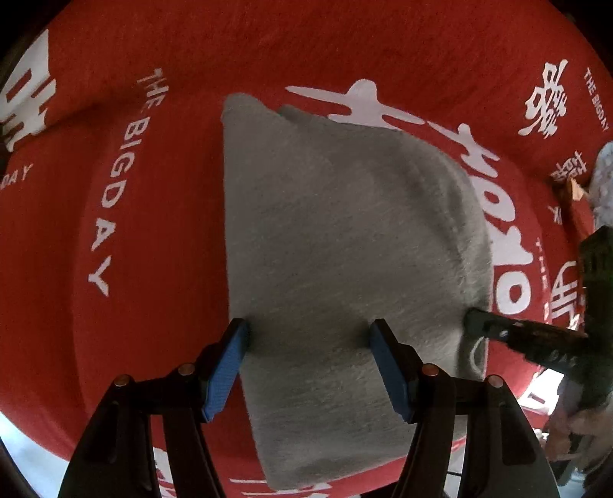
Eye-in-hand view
[INFO] point (162, 247) camera distance: 0.156 metres.
[INFO] farthest of point (359, 252) and point (156, 208): Point (156, 208).
[INFO] d(point (172, 218), point (359, 252)): 0.142 metres.
[INFO] point (267, 126) depth (from camera): 0.146 metres.
[INFO] point (481, 258) depth estimate: 0.156 metres.
[INFO] point (172, 218) vs point (380, 457) closest: Point (380, 457).
